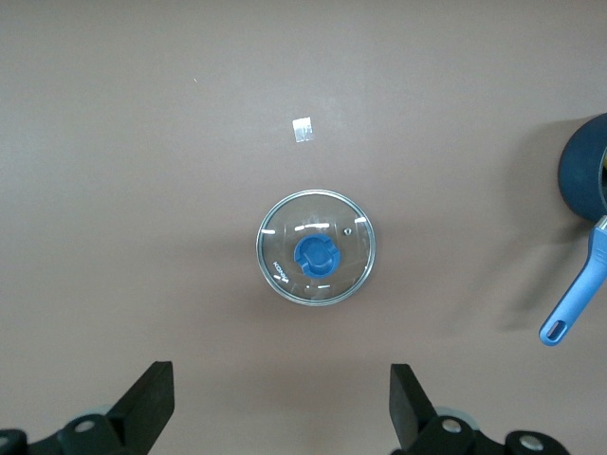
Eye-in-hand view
point-to-point distance the spot at pixel (195, 248)–the spot at pixel (537, 365) (centimetres): 56
the spot at pixel (107, 173) distance to camera (centimetres): 52
measured distance the spot at pixel (307, 318) to the spot at pixel (385, 215) (centimetres): 19
the spot at pixel (195, 248) z-depth (centimetres): 54
the spot at pixel (375, 161) depth estimate (centimetres): 52
